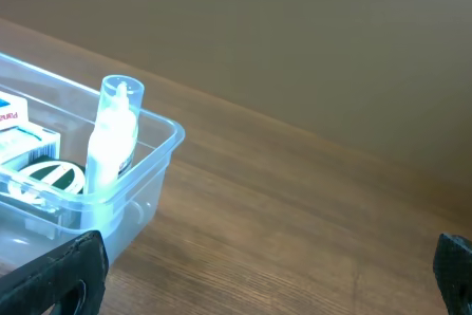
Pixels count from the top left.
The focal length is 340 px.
Q1. distance left right from fingers to the container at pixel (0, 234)?
A: 23 cm left B: 23 cm right
A1. A: 23 cm left

Q2. how far till the fingertips are even with the container
A: 14 cm B: 30 cm
A2. A: 14 cm

